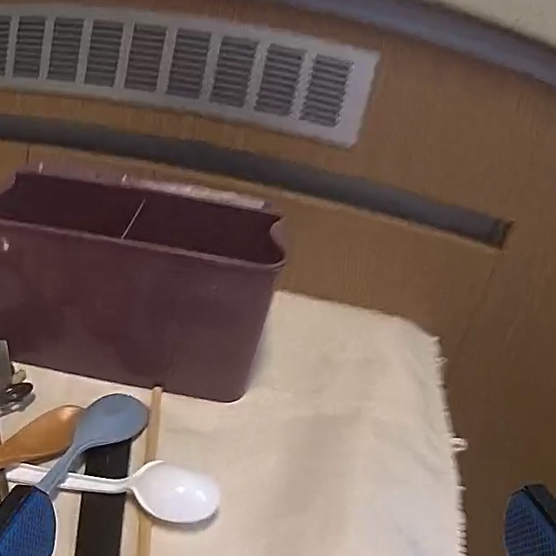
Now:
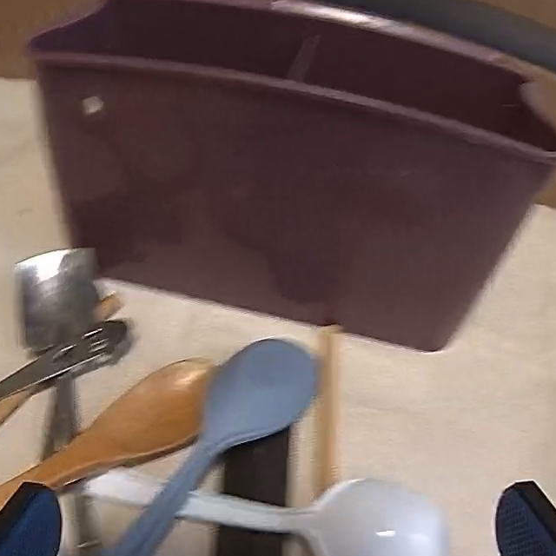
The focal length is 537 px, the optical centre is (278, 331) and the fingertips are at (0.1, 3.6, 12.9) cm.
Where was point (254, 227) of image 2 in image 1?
[104, 325]
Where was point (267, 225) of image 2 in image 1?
[111, 324]
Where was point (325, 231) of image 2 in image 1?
[145, 327]
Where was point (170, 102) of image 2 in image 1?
[52, 251]
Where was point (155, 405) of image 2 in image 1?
[47, 430]
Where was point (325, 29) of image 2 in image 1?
[152, 199]
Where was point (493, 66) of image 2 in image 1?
[260, 212]
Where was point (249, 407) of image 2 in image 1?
[102, 429]
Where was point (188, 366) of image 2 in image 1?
[67, 409]
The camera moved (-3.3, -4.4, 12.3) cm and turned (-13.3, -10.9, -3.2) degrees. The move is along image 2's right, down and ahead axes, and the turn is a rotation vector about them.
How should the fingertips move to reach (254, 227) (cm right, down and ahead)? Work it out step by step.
Match in image 1: (104, 325)
Lens distortion: too large to triangulate
Depth ≈ 18.7 cm
Right of the camera = (x − centre x) × depth ÷ focal length = (254 − 278) × 18.7 ÷ 537 = -0.8 cm
Down from the camera = (y − centre y) × depth ÷ focal length = (227 − 331) × 18.7 ÷ 537 = -3.6 cm
From the fingertips = (right, down, depth) − fingertips = (-0.8, -3.6, 18.7) − (0.1, 3.6, 12.9) = (-0.9, -7.2, 5.8) cm
Between the fingers? no
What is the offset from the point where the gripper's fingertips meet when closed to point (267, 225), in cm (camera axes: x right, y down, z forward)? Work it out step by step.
Match in image 1: (111, 324)
Lens distortion: too large to triangulate
Depth ≈ 18.5 cm
Right of the camera = (x − centre x) × depth ÷ focal length = (267 − 278) × 18.5 ÷ 537 = -0.4 cm
Down from the camera = (y − centre y) × depth ÷ focal length = (225 − 331) × 18.5 ÷ 537 = -3.7 cm
From the fingertips = (right, down, depth) − fingertips = (-0.4, -3.7, 18.5) − (0.1, 3.6, 12.9) = (-0.5, -7.3, 5.6) cm
Between the fingers? no
